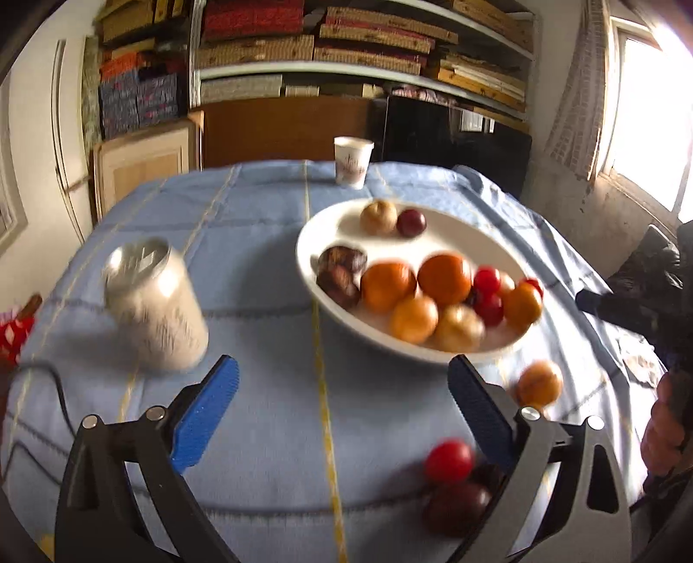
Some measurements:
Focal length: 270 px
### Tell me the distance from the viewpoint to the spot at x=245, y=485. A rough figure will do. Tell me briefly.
Approximately 121 mm.

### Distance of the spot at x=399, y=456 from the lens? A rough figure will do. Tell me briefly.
It's about 145 mm away.

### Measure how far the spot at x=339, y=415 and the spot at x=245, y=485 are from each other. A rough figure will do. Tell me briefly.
Best guess: 80 mm.

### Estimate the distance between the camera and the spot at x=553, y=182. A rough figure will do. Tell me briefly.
Roughly 1128 mm from the viewpoint.

